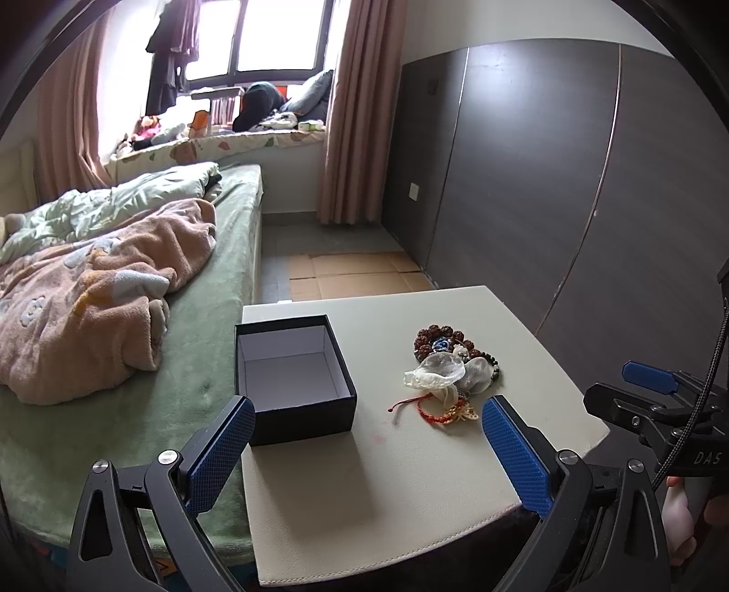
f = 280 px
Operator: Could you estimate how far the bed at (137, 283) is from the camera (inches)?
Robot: 11.8 inches
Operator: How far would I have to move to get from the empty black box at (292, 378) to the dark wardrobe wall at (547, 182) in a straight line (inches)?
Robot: 33.8 inches
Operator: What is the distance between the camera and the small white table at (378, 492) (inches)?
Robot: 8.5 inches
